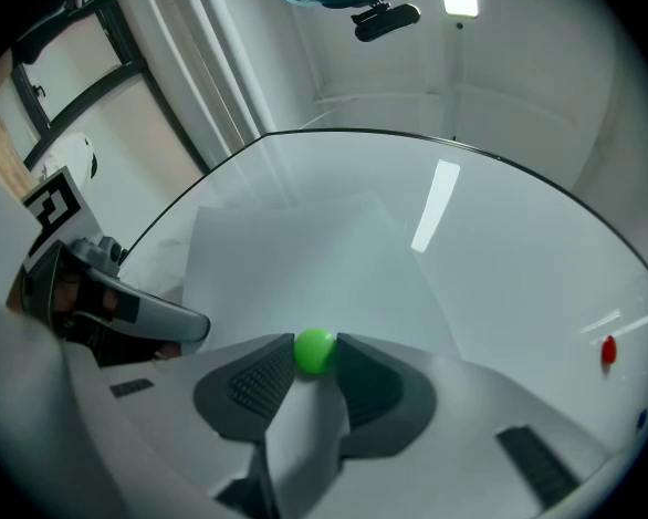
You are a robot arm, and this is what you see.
point (x=288, y=312) distance from lens = 12.9 cm
the green magnet at (x=315, y=349) z distance from camera = 10.7 cm
point (x=383, y=258) camera range = 13.7 cm
